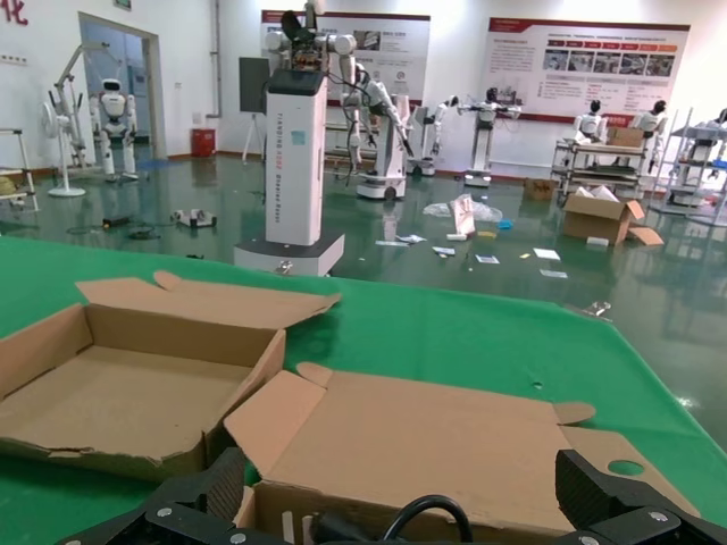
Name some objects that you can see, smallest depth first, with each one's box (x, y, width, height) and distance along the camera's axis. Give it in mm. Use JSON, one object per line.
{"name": "open brown cardboard box", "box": [225, 363, 471, 181], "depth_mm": 348}
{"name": "open brown cardboard box", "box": [0, 272, 340, 208], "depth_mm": 471}
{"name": "white humanoid robot", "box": [234, 1, 126, 275], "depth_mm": 2690}
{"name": "metal cart", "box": [0, 128, 39, 84], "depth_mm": 4235}
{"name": "open brown cardboard box", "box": [563, 194, 100, 51], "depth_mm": 4526}
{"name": "white standing fan", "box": [41, 103, 45, 95], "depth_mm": 4915}
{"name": "white humanoid robot", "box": [669, 108, 58, 99], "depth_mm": 4980}
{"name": "white plastic bag", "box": [423, 202, 80, 21], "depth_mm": 5043}
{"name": "white humanoid robot", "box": [630, 100, 38, 75], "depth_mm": 5259}
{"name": "metal cart", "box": [551, 140, 94, 60], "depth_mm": 5536}
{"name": "white humanoid robot", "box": [90, 78, 49, 103], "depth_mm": 5591}
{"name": "white humanoid robot", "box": [563, 100, 45, 68], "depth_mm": 5631}
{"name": "white humanoid robot", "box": [357, 65, 55, 135], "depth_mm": 5660}
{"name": "wall poster board", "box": [485, 18, 205, 108], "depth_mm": 6183}
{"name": "wall poster board", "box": [261, 10, 170, 94], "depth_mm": 6424}
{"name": "white humanoid robot", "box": [458, 87, 63, 100], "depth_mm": 6579}
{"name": "white humanoid robot", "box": [407, 95, 52, 81], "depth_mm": 6683}
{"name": "red box", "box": [191, 128, 25, 29], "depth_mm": 6949}

